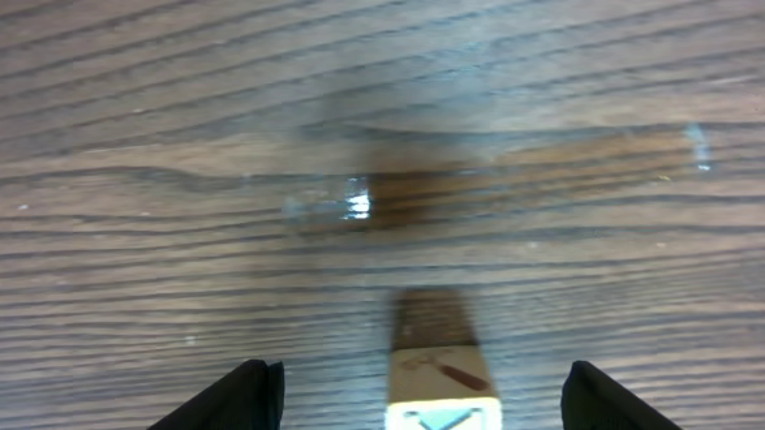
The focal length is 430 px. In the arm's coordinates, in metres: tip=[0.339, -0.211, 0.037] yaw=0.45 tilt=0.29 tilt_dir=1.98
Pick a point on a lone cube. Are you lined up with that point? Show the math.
Lone cube: pixel (442, 379)
Spot straight below the gripper: (403, 316)
Gap right in the image ≈ 0.012 m
Gap up in the image ≈ -0.012 m
Image right, in the arm's axes = (cos(yaw), sin(yaw)) = (cos(0.45), sin(0.45)) = (0.900, 0.435)
Image up, in the arm's axes = (-sin(yaw), cos(yaw)) = (-0.435, 0.900)
Move = gap right × image right + gap up × image up = 0.012 × (0.900, 0.435) + (-0.012) × (-0.435, 0.900) = (0.016, -0.006) m
New position = tip + move = (0.339, -0.211) + (0.016, -0.006) = (0.355, -0.217) m
Length of the move = √(0.016² + (-0.006)²) = 0.017 m
Lined up (within 0.02 m)? 0.017 < 0.02, so yes
